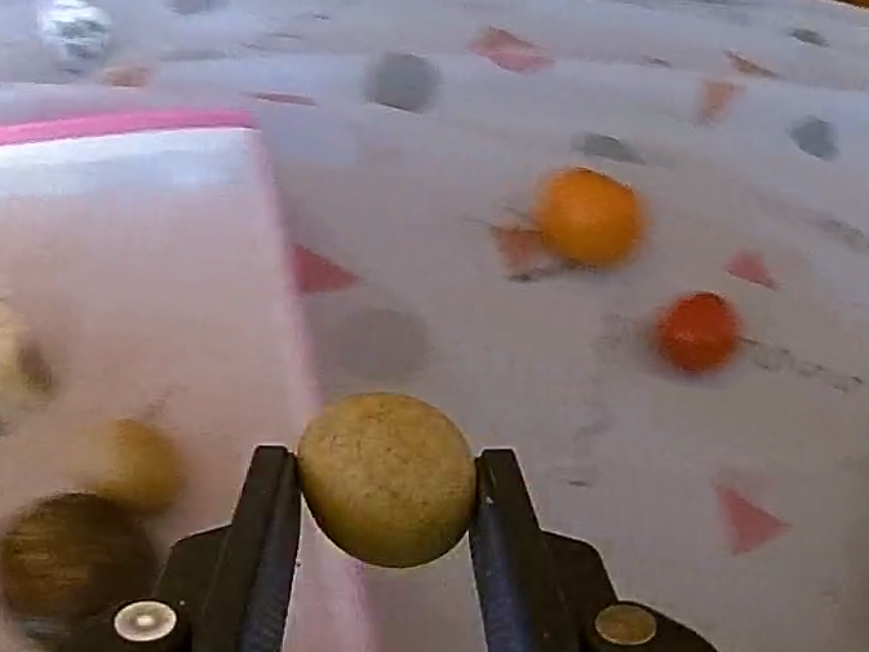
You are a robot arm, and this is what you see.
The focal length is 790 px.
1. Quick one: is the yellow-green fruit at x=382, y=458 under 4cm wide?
Yes
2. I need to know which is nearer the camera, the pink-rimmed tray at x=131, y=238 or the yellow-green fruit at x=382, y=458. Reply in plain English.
Out of the pink-rimmed tray at x=131, y=238 and the yellow-green fruit at x=382, y=458, closest to the camera is the yellow-green fruit.
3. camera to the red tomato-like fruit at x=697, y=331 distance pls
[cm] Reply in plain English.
Seen from the camera, the red tomato-like fruit at x=697, y=331 lies at a depth of 25.6cm.
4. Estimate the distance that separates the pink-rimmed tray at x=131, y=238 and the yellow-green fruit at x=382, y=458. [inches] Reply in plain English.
Going straight from the pink-rimmed tray at x=131, y=238 to the yellow-green fruit at x=382, y=458 covers 7.3in.
